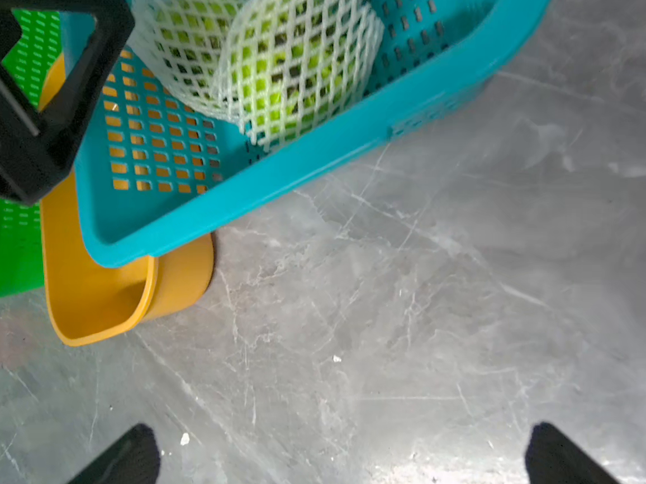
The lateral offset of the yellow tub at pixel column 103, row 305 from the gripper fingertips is 21.9 centimeters left.
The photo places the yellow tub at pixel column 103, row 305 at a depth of 35.6 centimeters.
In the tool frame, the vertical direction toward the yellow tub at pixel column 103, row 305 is down.
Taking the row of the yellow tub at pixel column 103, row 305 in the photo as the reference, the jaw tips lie below it.
